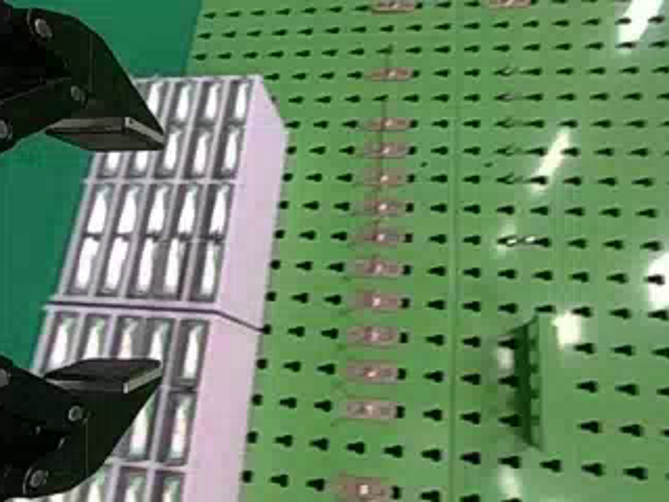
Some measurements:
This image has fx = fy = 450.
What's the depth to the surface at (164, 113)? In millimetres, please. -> It's roughly 637 mm from the lens.
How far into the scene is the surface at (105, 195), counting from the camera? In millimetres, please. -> 609 mm.
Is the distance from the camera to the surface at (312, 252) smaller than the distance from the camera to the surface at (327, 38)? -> Yes.
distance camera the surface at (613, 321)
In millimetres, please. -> The depth is 590 mm.
